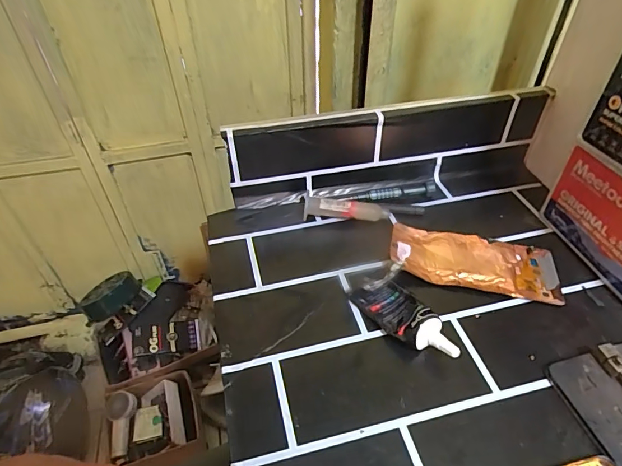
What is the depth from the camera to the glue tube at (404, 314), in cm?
33.4
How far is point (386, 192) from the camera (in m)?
0.446
